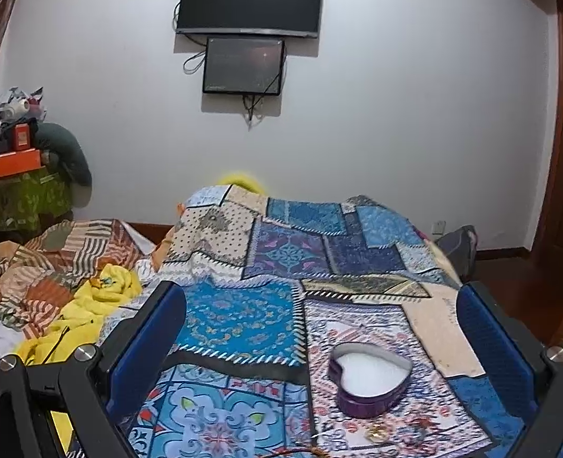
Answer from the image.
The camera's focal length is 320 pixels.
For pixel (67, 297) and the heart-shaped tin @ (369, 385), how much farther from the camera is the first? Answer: Roughly 39.9 centimetres.
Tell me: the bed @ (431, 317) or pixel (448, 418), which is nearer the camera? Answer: Pixel (448, 418).
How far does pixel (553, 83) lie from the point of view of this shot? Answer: Roughly 147.5 centimetres.
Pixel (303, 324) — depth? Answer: Roughly 45.4 centimetres.
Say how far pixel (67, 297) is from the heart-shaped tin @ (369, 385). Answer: Roughly 78.1 centimetres.
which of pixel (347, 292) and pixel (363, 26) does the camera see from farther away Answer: Pixel (363, 26).
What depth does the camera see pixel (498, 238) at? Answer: Roughly 193.0 centimetres.
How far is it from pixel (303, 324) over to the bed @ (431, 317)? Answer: Roughly 22.4 centimetres.
